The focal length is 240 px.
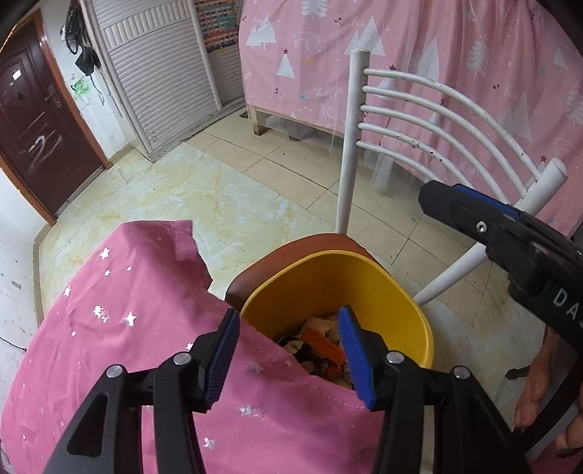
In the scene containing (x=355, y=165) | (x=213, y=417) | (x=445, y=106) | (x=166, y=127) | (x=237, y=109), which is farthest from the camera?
(x=237, y=109)

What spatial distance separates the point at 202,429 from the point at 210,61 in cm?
218.6

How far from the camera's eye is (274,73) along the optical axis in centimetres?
112.5

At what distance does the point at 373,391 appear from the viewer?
59 millimetres

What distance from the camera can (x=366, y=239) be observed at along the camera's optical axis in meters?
1.070

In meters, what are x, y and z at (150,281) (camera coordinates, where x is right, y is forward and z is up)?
(-0.126, 0.182, -0.037)

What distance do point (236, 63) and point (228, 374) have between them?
2.301 meters

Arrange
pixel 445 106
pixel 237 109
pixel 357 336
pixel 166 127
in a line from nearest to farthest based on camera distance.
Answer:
pixel 357 336 < pixel 445 106 < pixel 166 127 < pixel 237 109

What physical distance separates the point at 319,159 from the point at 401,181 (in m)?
0.534

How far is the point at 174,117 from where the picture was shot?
1.555 meters

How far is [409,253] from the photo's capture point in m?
1.012

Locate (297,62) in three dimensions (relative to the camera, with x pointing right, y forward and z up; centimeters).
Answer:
(3.5, 100.8, 92.7)

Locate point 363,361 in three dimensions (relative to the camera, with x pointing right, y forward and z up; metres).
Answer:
(0.026, 0.073, -0.044)

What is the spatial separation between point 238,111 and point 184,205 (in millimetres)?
1171

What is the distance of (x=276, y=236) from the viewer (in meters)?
1.122

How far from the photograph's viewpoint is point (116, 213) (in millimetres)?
1355

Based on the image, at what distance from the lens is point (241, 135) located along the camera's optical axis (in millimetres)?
1668

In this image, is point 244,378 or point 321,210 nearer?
point 244,378

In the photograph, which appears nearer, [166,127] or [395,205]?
[395,205]

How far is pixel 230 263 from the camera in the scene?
1.059 meters

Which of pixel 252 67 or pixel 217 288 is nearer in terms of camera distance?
pixel 217 288

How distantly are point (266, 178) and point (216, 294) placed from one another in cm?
73.4

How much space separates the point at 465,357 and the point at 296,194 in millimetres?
1178
